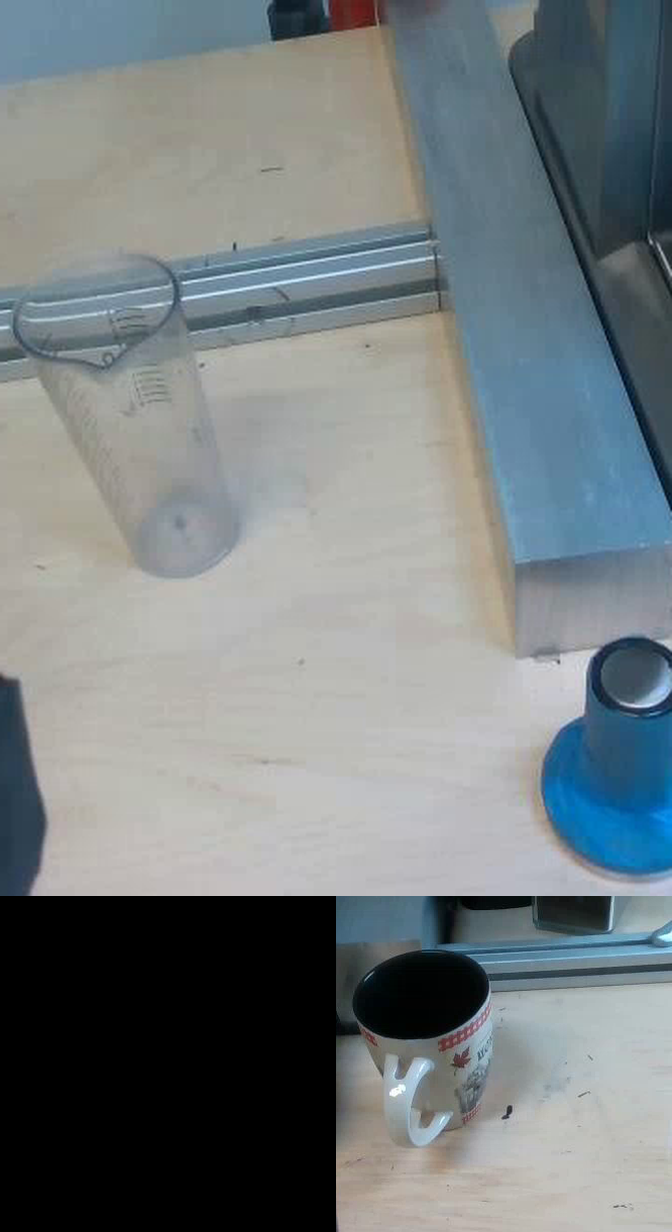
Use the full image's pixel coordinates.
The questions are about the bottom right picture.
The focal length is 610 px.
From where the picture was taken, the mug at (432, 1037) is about 0.34 meters away.
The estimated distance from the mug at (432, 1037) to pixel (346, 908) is 0.18 meters.
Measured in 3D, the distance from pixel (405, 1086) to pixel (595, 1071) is 0.17 meters.
